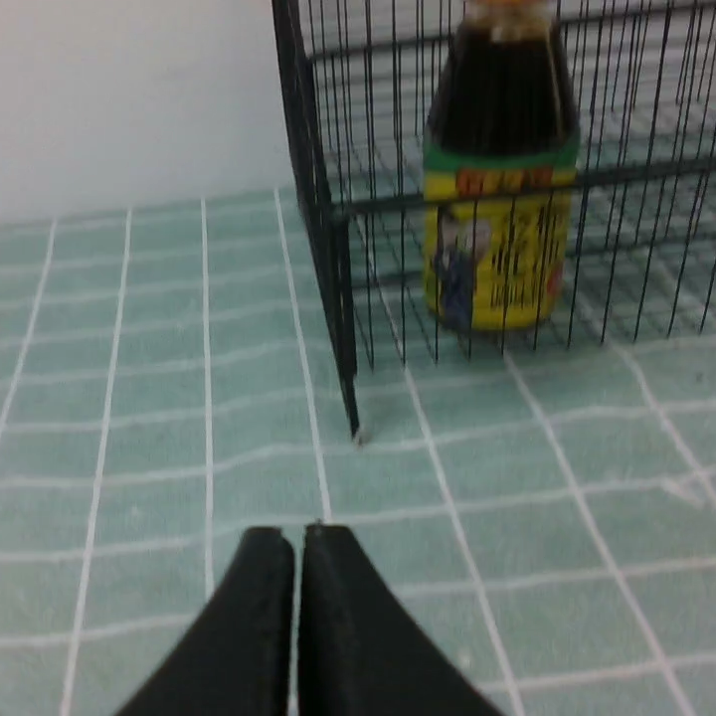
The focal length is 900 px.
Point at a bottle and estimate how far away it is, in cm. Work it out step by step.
Location: (499, 145)
Opposite edges: (424, 166), (575, 166)
Size in pixels = 575 − 424 = 151 px
Real size ≈ 5.6 cm
Depth = focal length × real size / size in pixels = 900 × 5.6 / 151 = 33.4 cm
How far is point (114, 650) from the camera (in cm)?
30.6
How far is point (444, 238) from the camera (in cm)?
36.4
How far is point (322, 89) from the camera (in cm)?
56.2
